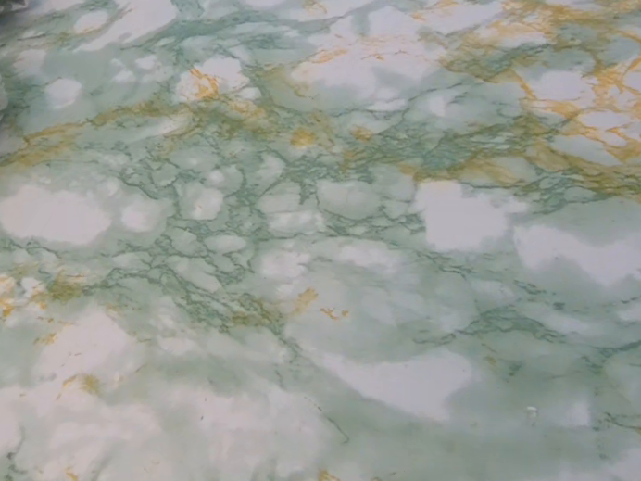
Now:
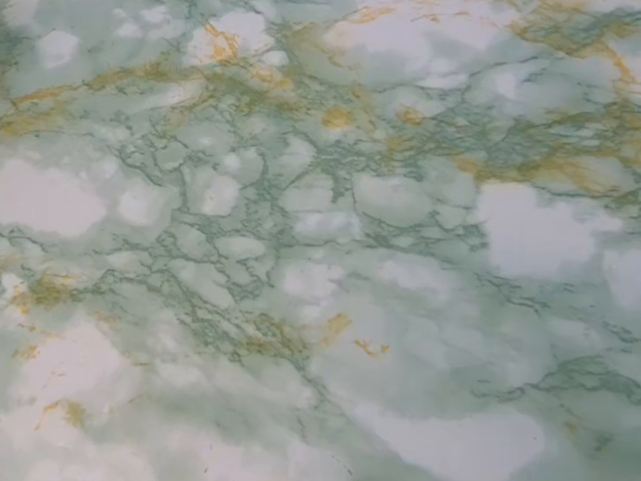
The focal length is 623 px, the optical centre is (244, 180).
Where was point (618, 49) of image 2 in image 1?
[523, 75]
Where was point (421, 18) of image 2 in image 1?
[368, 57]
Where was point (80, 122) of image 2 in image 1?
[85, 152]
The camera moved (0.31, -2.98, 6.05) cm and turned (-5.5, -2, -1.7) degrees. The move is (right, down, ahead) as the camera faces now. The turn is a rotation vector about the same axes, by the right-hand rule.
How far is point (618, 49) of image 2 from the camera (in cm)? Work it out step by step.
In image 1: (523, 75)
Lens distortion: small, but non-square pixels can throw off triangulation
Depth ≈ 29.0 cm
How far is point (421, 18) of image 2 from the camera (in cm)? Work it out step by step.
In image 1: (368, 57)
Lens distortion: small, but non-square pixels can throw off triangulation
Depth ≈ 32.9 cm
